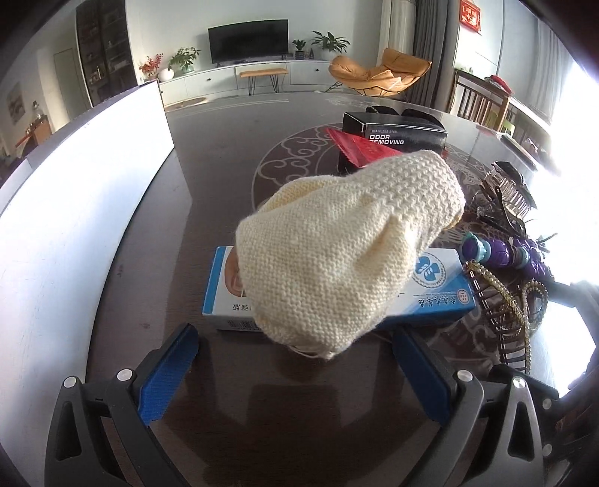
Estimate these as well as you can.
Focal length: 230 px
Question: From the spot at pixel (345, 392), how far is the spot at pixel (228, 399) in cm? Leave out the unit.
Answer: 6.0

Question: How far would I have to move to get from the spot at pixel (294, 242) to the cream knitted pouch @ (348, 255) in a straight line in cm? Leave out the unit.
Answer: 1.6

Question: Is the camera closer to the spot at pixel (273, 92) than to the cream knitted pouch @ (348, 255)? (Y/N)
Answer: N

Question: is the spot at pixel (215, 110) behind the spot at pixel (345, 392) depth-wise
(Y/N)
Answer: Y

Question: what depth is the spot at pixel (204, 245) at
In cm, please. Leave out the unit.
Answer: 16.2

